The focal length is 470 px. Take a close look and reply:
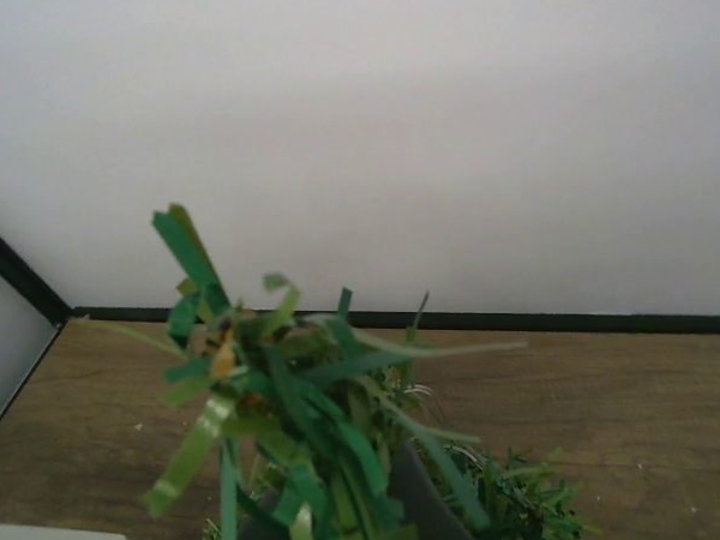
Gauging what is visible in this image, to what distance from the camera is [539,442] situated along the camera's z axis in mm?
513

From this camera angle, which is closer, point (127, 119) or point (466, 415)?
point (127, 119)

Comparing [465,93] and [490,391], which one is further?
[490,391]

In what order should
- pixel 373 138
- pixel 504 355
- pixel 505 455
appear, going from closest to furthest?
pixel 373 138 → pixel 505 455 → pixel 504 355

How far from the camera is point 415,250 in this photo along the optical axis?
59.0cm

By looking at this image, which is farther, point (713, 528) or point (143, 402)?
point (143, 402)

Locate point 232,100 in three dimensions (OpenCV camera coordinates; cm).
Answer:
(-12.7, -16.9, 46.5)

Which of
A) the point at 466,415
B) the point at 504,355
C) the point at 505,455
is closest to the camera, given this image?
the point at 505,455

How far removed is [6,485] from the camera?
0.579 metres

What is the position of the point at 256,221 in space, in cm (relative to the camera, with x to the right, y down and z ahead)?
(-13.0, -6.1, 58.9)

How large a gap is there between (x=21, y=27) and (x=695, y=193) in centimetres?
67.9

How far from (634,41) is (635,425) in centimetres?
39.0

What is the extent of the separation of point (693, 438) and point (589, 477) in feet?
0.397

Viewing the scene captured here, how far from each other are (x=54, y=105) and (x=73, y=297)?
390 millimetres

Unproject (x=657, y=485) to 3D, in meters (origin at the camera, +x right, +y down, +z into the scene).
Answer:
(0.301, 0.218, 0.464)

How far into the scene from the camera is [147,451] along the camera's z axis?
58.0cm

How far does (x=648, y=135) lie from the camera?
1.422 ft

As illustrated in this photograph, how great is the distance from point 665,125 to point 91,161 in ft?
2.002

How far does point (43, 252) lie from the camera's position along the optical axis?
699 mm

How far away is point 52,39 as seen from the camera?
0.442m

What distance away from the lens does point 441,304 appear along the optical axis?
26.07 inches

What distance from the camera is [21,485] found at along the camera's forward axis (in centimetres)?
57.6

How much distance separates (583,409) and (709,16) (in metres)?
0.396
